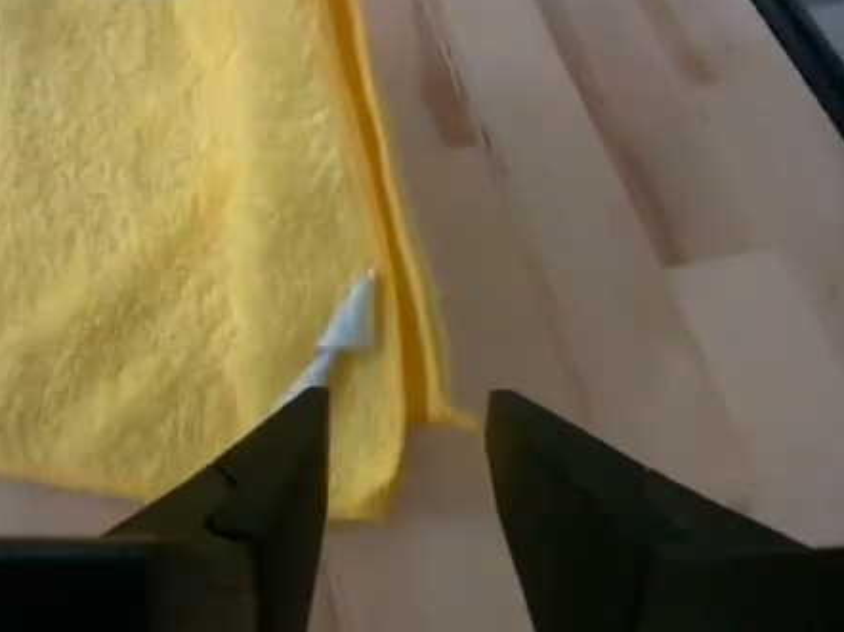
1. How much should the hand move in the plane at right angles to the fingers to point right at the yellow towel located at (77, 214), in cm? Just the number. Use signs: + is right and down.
(-9.7, -2.0)
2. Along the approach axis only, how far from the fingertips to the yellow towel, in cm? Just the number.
8.9
